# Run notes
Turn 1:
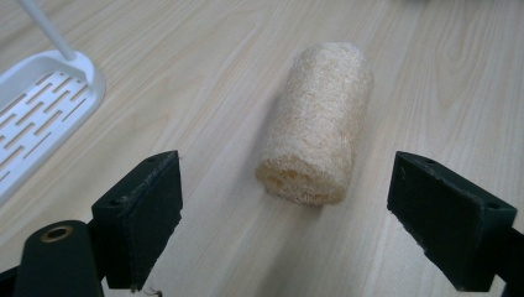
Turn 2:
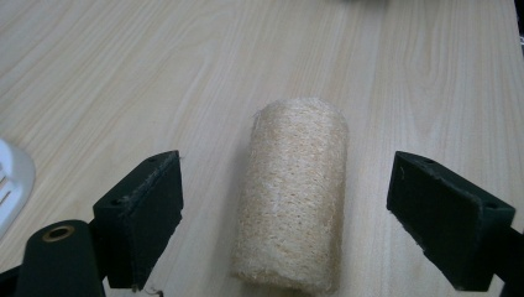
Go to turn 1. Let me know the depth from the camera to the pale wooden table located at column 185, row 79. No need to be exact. Approximately 20 centimeters
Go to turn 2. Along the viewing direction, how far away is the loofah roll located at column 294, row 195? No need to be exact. Approximately 11 centimeters
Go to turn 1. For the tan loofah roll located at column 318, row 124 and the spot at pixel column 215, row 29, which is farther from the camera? The spot at pixel column 215, row 29
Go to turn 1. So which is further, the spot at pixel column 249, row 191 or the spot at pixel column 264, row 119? The spot at pixel column 264, row 119
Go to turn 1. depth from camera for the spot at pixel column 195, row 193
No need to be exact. Approximately 16 centimeters
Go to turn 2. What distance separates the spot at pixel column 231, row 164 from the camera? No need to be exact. Approximately 16 centimeters
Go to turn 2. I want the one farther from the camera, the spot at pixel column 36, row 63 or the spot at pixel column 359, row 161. The spot at pixel column 36, row 63
